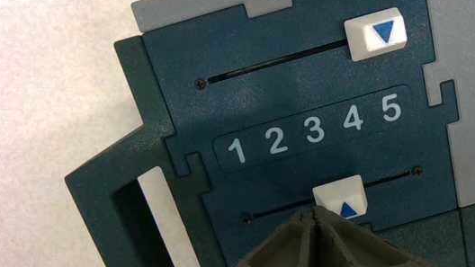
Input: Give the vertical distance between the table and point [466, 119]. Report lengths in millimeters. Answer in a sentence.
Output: Its height is 86 mm.
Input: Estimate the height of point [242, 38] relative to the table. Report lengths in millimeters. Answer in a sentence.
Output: Its height is 87 mm.
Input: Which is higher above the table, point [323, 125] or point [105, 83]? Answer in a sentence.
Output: Point [323, 125] is higher.
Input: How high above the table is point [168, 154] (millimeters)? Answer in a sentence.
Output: Its height is 87 mm.
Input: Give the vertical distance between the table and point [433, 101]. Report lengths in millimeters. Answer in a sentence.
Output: Its height is 86 mm.
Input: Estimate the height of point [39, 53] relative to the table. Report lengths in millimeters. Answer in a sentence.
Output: Its height is 0 mm.
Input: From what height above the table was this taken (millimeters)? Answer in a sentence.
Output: It's 228 mm up.
